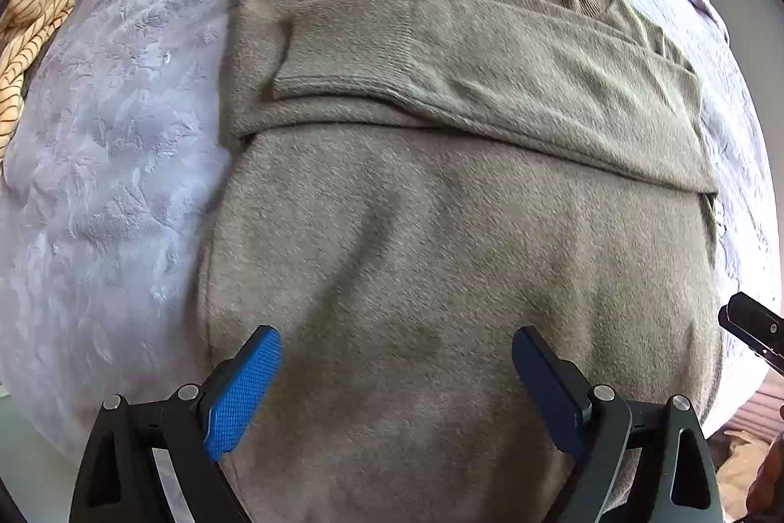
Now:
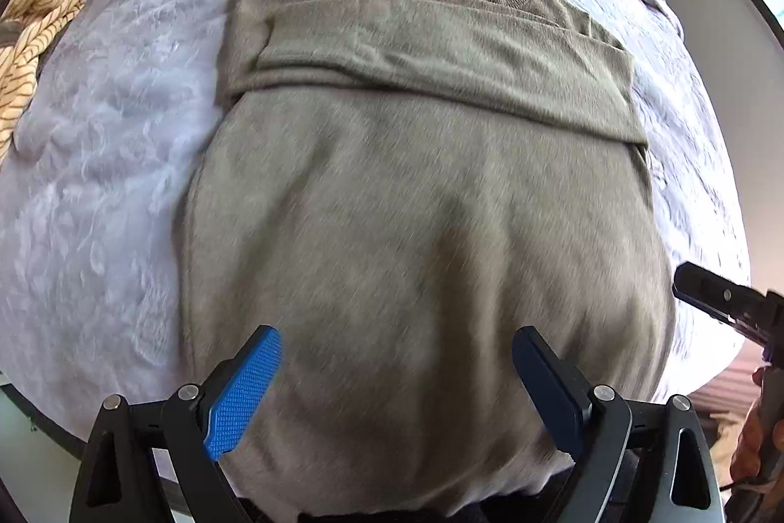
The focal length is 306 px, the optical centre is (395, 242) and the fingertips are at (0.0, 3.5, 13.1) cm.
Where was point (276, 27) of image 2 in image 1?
[296, 32]
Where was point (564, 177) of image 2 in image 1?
[647, 249]
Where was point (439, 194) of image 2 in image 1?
[527, 288]
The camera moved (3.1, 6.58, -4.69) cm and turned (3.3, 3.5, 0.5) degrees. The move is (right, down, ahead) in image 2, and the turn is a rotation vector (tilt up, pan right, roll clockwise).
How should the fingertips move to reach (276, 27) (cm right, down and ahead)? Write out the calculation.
Match in image 1: (296, 32)
Lens distortion: too large to triangulate
Depth by eye ≈ 20.4 cm
Right of the camera ≈ -10.5 cm
Down from the camera ≈ -18.9 cm
Offset = (right, down, depth) - fingertips = (-10.5, -18.9, 20.4) - (0.0, 3.5, 13.1) = (-10.5, -22.4, 7.3) cm
Is that point where the fingertips would close? no
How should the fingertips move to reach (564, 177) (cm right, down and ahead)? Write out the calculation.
Match in image 1: (647, 249)
Lens distortion: too large to triangulate
Depth by eye ≈ 22.1 cm
Right of the camera ≈ 13.9 cm
Down from the camera ≈ -5.3 cm
Offset = (right, down, depth) - fingertips = (13.9, -5.3, 22.1) - (0.0, 3.5, 13.1) = (13.9, -8.8, 9.0) cm
Is that point where the fingertips would close? no
